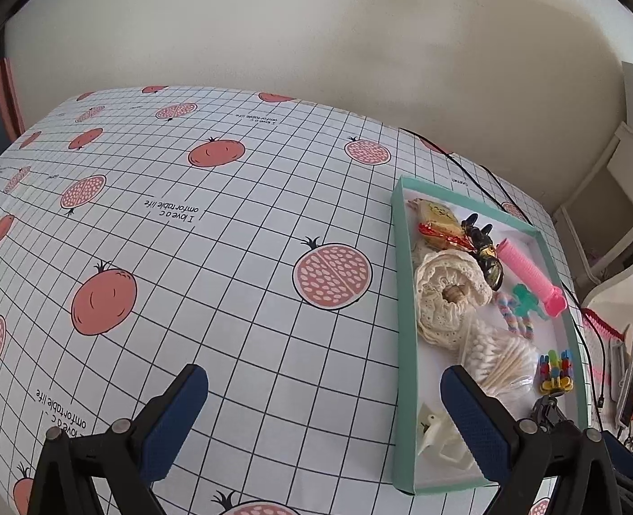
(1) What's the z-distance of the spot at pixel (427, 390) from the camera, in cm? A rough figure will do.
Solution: 18 cm.
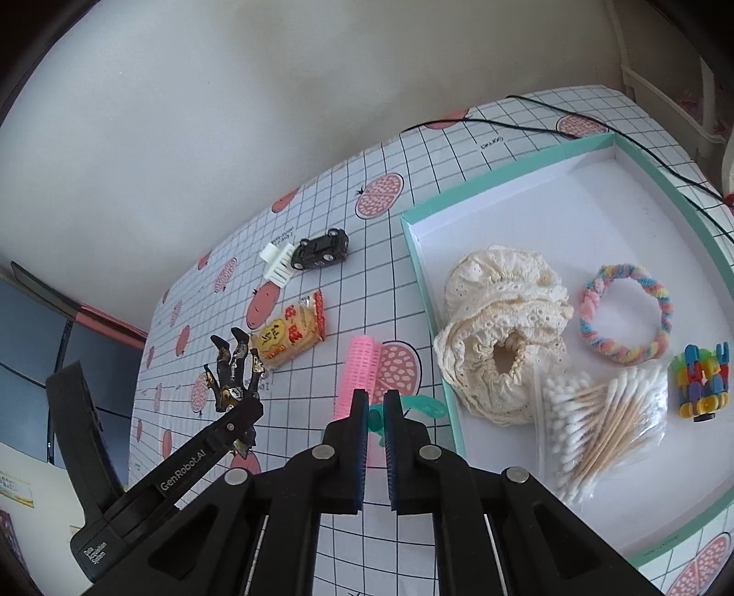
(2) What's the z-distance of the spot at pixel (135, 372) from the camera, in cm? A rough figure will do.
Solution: 118 cm.
